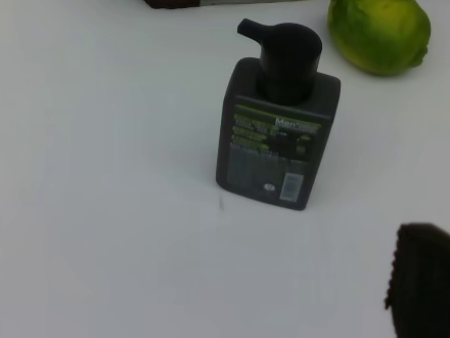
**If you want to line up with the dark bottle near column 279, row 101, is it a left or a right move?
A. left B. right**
B

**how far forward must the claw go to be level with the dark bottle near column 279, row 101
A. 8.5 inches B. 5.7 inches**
A

